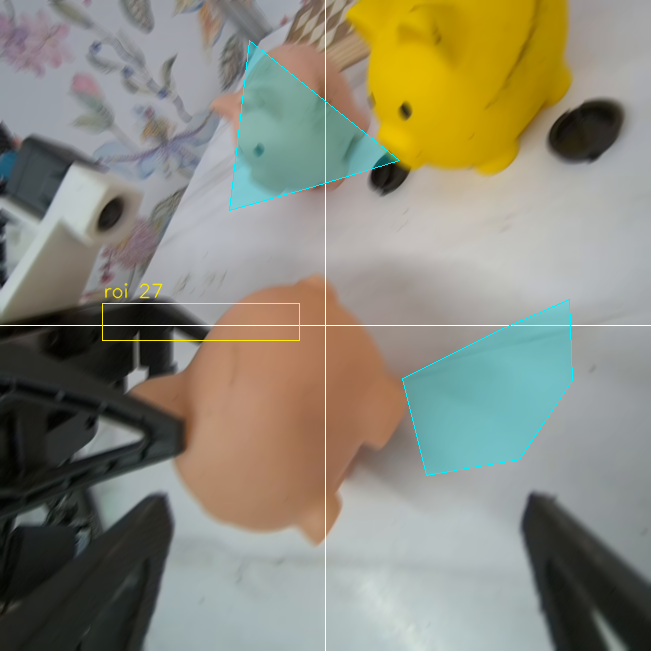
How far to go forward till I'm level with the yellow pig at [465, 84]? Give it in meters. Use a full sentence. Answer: The axial distance from the jaws to the yellow pig at [465, 84] is 0.144m.
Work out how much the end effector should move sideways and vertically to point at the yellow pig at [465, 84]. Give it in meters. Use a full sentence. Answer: The planar move that aligns the end effector with the yellow pig at [465, 84] is 0.058m right and 0.101m up.
